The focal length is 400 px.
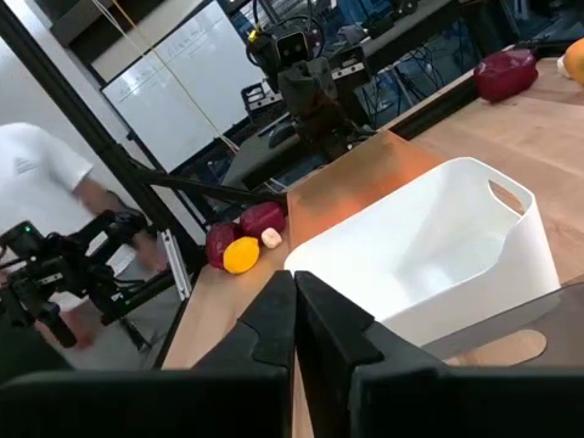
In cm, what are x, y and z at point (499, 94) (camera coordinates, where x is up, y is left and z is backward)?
(19.2, -31.7, -62.9)

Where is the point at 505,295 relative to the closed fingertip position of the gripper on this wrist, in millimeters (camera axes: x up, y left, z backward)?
(-32, -139, -164)

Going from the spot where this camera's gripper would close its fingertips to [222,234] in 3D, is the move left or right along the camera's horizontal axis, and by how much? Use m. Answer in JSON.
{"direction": "left", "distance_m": 0.131}

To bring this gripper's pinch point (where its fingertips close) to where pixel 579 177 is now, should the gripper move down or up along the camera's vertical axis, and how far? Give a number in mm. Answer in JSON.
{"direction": "up", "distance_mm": 58}

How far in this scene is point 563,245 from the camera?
0.329 metres

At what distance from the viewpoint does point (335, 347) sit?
0.222 ft

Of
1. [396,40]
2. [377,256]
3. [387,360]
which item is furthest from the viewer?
[396,40]

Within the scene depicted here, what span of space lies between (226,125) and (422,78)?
1.667 meters

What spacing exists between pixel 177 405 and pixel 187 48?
3.736 meters

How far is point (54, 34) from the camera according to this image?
10.916 feet

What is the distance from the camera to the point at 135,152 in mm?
3527

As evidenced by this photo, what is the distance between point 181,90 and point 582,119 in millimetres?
3382

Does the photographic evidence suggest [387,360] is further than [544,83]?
No

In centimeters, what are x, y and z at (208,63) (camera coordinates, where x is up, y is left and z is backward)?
(134.4, 72.7, -338.3)

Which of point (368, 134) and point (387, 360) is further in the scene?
point (368, 134)

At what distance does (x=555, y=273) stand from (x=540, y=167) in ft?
0.650

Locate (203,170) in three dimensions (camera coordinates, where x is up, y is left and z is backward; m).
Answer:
(0.447, 0.825, -3.639)

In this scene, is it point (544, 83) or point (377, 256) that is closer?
point (377, 256)

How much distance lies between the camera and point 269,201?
0.763 m

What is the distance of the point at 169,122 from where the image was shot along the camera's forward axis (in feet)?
11.415

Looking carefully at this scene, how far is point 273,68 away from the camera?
0.618m

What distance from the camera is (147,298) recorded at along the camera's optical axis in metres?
0.853

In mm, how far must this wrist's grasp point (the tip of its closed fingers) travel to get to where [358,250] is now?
299

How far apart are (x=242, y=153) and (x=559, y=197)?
1.112 meters

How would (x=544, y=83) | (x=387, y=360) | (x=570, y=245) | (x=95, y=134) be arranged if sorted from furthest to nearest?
(x=95, y=134) > (x=544, y=83) > (x=570, y=245) > (x=387, y=360)

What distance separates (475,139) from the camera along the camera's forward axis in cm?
58.0

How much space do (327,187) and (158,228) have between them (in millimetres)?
372
